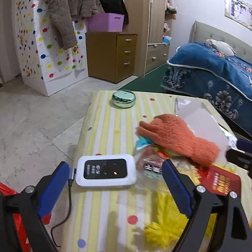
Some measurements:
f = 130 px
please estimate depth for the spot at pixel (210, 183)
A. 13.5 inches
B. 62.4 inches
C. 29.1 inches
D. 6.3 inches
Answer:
D.
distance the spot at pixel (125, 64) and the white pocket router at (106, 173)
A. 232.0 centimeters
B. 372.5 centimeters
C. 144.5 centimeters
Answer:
C.
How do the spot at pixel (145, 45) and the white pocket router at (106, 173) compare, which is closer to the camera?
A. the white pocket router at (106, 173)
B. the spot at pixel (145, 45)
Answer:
A.
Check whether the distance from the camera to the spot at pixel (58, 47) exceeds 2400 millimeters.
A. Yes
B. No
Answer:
B.
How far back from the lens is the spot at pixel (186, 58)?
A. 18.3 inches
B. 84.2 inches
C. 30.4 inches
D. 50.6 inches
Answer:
A.
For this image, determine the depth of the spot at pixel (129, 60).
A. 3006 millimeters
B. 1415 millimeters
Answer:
B.
